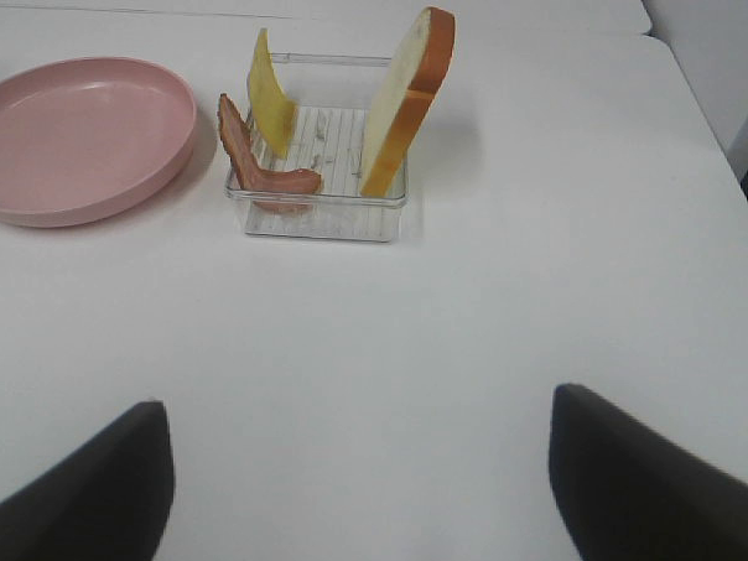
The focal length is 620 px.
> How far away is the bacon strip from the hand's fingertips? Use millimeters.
369 millimeters.
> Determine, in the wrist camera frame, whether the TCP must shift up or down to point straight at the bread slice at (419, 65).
Up.
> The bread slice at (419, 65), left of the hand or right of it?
Right.
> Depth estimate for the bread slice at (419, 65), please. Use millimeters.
423 millimeters.
